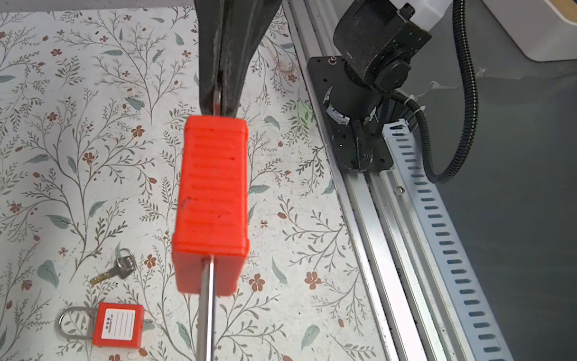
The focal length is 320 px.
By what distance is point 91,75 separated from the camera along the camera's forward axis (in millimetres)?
444

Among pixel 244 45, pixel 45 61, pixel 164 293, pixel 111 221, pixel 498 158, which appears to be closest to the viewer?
pixel 244 45

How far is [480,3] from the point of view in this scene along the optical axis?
2.398ft

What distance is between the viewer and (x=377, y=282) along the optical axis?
1.308 feet

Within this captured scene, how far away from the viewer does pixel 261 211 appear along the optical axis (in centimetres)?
40.1

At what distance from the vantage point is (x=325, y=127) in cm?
49.7

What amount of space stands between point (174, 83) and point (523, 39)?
0.574 m

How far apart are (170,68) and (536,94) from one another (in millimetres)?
565

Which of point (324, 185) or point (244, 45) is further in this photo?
point (324, 185)

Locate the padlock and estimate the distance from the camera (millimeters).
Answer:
[213, 205], 85 millimeters

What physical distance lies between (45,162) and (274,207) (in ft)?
0.995

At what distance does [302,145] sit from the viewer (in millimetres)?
471

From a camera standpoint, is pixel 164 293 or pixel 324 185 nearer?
pixel 164 293

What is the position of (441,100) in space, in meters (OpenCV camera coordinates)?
(0.214, -0.107, 0.570)

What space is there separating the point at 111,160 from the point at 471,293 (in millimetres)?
452

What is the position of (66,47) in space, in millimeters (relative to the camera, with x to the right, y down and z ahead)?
(-354, -204, 459)

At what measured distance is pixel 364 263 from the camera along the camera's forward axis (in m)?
0.400

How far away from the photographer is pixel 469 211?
1.565 feet
